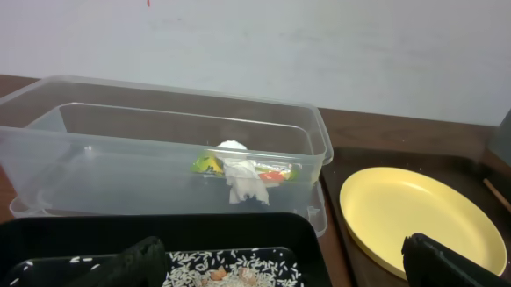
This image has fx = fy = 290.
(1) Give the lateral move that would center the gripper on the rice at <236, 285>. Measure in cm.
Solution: Maybe 3.9 cm left.
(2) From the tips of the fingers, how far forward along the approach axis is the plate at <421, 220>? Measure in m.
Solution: Roughly 0.204 m ahead of the tips.
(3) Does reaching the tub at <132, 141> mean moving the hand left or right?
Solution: Left, judging by the image.
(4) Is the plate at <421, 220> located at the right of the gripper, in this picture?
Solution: yes
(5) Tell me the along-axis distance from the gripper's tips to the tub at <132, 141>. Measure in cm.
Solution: Looks like 14.0 cm.
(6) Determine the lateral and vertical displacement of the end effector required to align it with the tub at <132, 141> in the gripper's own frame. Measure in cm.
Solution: It's 12.3 cm left and 2.4 cm down in the gripper's frame.
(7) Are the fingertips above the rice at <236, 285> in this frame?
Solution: Yes.
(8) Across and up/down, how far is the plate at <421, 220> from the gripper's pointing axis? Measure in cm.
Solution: Go 17.1 cm right and 15.9 cm down.
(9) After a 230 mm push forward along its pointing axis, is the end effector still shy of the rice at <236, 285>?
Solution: no
